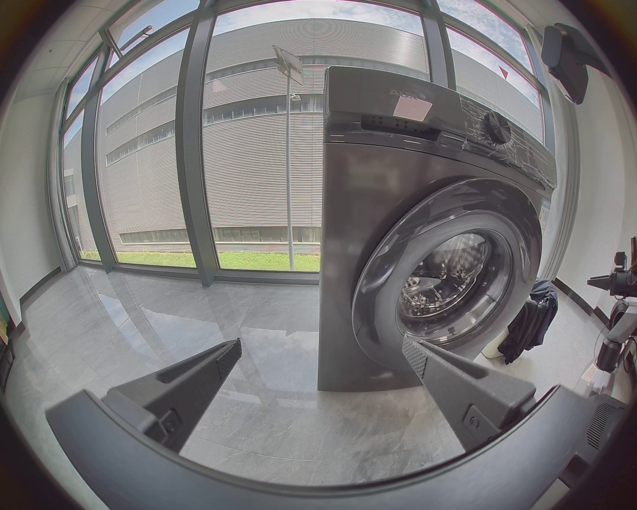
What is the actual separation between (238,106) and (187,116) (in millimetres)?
304

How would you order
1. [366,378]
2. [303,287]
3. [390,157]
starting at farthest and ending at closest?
1. [303,287]
2. [366,378]
3. [390,157]

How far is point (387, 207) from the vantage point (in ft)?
0.808

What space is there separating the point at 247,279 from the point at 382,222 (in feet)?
3.572

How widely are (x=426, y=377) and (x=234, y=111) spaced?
125.3 cm

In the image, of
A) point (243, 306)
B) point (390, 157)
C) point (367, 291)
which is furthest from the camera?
point (243, 306)

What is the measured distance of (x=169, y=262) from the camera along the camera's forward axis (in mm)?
1196

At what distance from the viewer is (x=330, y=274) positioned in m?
0.303

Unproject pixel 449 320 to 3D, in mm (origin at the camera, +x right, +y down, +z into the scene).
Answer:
(363, 181, 387)

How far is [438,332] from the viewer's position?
0.376m

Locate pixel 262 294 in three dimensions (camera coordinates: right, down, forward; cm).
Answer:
(-34.9, 25.0, 103.9)

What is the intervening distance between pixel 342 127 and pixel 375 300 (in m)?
0.275

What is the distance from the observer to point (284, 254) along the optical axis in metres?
1.155

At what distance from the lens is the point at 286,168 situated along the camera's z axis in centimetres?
91.3

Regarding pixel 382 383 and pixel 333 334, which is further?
pixel 382 383

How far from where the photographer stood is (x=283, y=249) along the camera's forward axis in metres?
1.141

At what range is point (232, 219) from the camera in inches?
41.46

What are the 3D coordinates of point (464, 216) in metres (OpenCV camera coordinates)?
(0.231, -0.061, 0.218)

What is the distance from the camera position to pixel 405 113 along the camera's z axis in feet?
0.583

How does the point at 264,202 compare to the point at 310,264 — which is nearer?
the point at 264,202

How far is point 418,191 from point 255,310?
36.76 inches

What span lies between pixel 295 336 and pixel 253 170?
92.8 centimetres
